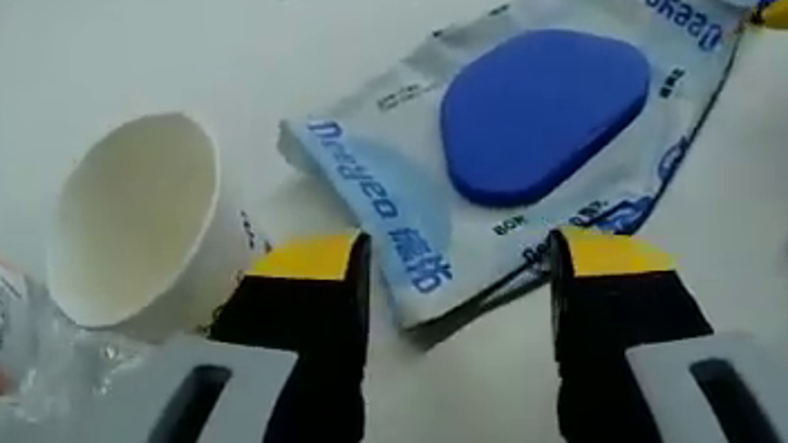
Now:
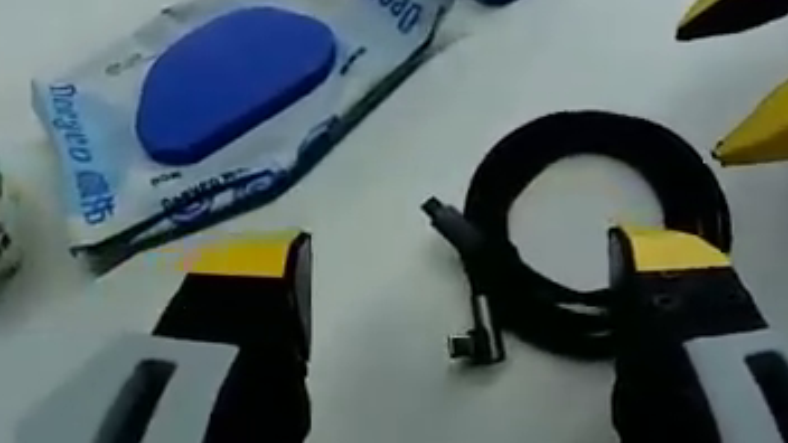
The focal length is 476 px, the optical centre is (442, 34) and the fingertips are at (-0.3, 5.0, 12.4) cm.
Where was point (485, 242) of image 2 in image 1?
out of view
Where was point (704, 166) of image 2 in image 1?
out of view
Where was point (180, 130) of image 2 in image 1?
[512, 169]
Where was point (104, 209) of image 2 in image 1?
[435, 271]
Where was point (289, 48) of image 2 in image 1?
[608, 71]
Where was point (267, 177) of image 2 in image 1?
[628, 209]
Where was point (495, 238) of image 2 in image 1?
out of view
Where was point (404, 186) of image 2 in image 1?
[747, 197]
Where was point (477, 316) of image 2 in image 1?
out of view
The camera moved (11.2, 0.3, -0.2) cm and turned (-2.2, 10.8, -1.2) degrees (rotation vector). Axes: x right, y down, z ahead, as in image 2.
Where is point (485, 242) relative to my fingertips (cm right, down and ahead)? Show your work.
Match in image 1: out of view, so can't triangulate
Depth by eye ≈ 15.2 cm
Right of the camera ≈ 1.5 cm
Down from the camera ≈ 7.1 cm
From the fingertips = (right, down, depth) - fingertips = (1.5, 7.1, 15.2) - (-0.3, 5.0, 12.4) = (1.8, 2.1, 2.8) cm
Would the fingertips close on that exact spot? no
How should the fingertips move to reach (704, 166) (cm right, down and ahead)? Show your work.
Match in image 1: out of view, so can't triangulate
Depth by eye ≈ 17.9 cm
Right of the camera ≈ 11.4 cm
Down from the camera ≈ 5.7 cm
From the fingertips = (right, down, depth) - fingertips = (11.4, 5.7, 17.9) - (-0.3, 5.0, 12.4) = (11.7, 0.7, 5.5) cm
Would the fingertips close on that exact spot? no
